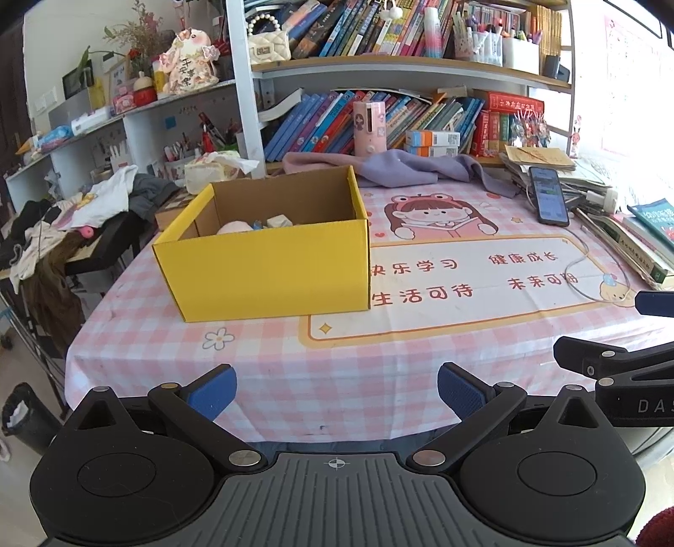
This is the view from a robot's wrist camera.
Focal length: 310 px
The 3D distance between point <350, 375> and point <450, 420> comes to nineteen centimetres.
The scene depth at the yellow box @ <269, 269> is thirty-three centimetres.
The distance from the camera to the table @ <378, 370> is thirty-two centimetres.
